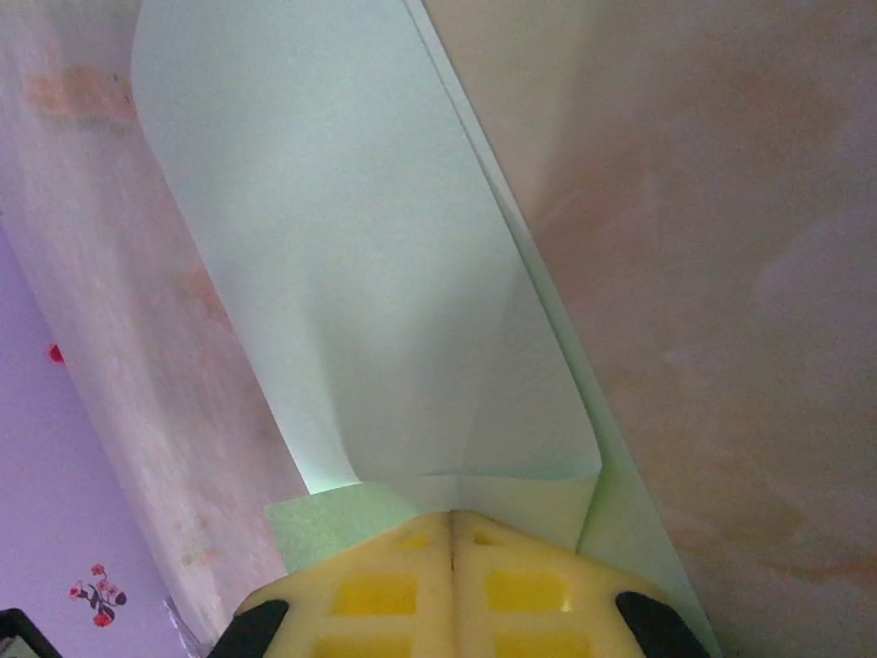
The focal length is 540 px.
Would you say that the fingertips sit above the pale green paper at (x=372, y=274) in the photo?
No
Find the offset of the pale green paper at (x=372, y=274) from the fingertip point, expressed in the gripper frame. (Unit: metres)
Left by 0.013 meters, up by 0.043 meters, forward by 0.015 meters
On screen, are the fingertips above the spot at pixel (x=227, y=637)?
Yes
